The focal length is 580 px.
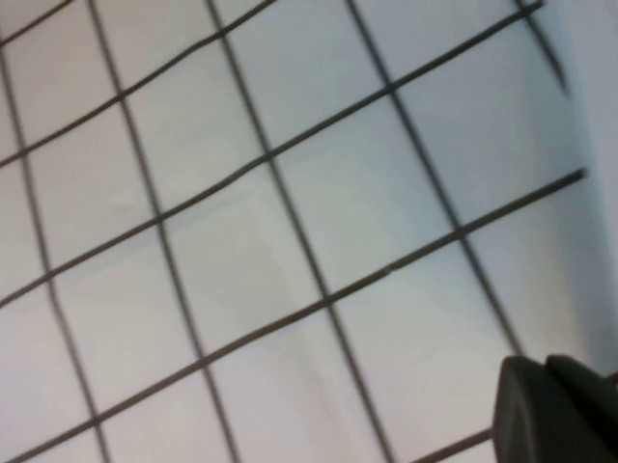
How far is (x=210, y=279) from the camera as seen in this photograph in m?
0.198

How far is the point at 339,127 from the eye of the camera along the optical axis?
0.185m

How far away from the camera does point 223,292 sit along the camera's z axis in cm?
19.6

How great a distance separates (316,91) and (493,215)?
2.67 inches

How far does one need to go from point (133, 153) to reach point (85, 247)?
0.039 metres

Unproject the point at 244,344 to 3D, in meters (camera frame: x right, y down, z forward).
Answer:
(-0.020, 0.033, 0.194)

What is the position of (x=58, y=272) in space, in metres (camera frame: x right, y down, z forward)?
(-0.094, 0.011, 0.223)

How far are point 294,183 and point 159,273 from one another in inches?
2.32

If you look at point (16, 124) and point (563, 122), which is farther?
point (16, 124)

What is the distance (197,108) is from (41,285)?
92 mm

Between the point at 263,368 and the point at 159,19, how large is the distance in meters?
0.130

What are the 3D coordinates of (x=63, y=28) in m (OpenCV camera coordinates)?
(-0.095, -0.085, 0.231)

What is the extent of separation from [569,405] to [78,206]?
7.25 inches

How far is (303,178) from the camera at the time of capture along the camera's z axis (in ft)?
0.611

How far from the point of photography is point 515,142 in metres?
0.163

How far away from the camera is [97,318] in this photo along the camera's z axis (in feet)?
0.702

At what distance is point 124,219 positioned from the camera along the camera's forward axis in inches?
8.43

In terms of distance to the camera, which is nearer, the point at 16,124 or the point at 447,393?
the point at 447,393

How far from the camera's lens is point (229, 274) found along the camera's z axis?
7.70 inches

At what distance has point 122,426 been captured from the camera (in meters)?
0.206
